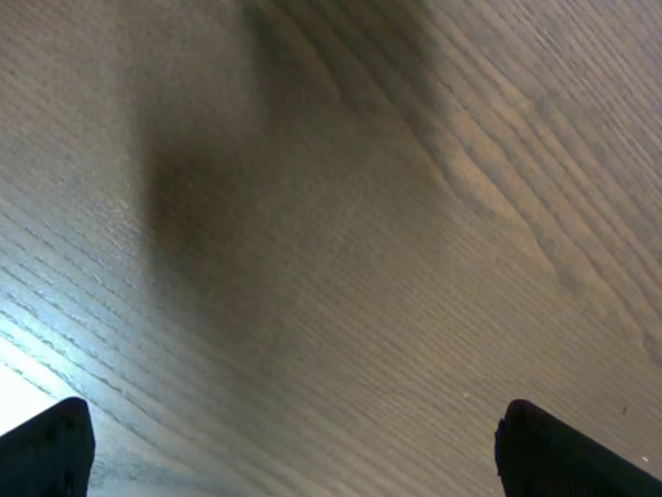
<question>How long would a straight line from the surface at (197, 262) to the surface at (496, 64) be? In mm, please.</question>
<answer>I get 186 mm.</answer>
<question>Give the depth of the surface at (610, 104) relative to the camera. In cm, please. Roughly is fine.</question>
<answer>That's 30 cm.</answer>
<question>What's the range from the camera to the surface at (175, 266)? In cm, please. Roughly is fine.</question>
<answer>21 cm, roughly.</answer>
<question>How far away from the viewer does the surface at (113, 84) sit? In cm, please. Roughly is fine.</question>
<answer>20 cm from the camera.</answer>
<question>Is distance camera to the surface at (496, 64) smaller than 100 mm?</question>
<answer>No</answer>
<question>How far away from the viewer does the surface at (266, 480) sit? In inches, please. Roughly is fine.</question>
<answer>Approximately 9 in.</answer>
